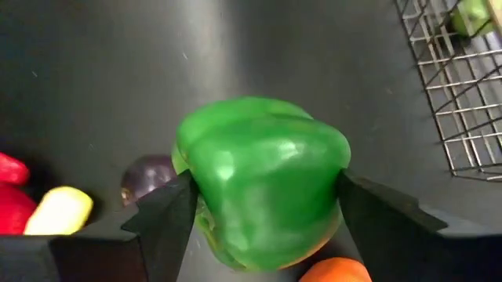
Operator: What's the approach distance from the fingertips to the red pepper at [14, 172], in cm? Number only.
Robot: 13
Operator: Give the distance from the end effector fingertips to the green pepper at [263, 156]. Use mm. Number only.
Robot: 24
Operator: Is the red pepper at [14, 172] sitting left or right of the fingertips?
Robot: left
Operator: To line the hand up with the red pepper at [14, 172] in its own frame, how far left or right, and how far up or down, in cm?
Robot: 24 left, 6 down
